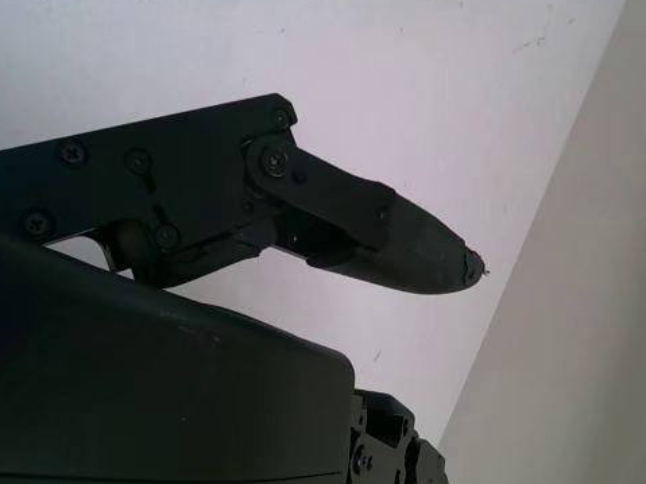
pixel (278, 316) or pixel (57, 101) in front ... pixel (57, 101)
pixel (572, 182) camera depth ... 25.5 inches
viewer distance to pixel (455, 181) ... 17.4 inches
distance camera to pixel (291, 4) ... 10.6 inches
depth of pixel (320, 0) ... 11.2 inches
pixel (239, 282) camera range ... 11.1 inches
